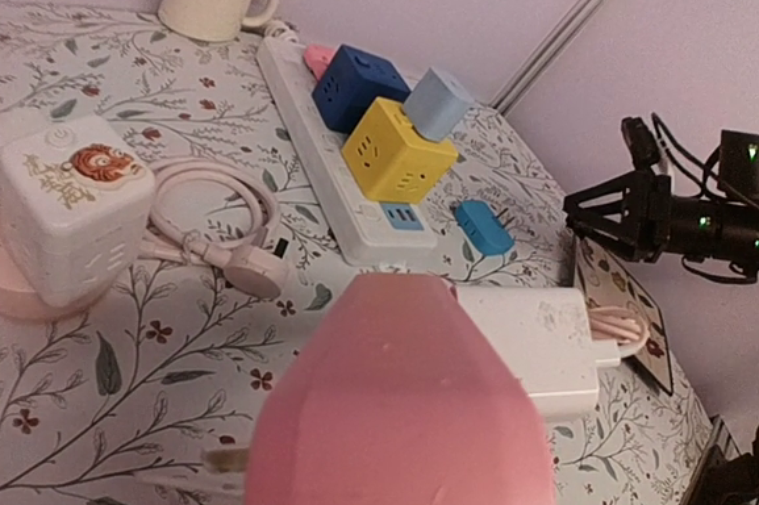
Which one is deeper in the image, the white power strip at (x=375, y=233) or the mug?
1) the white power strip 2) the mug
2
Looking at this picture, how long is the blue plug at (x=475, y=217)?
1) 46mm 2) 67mm
2
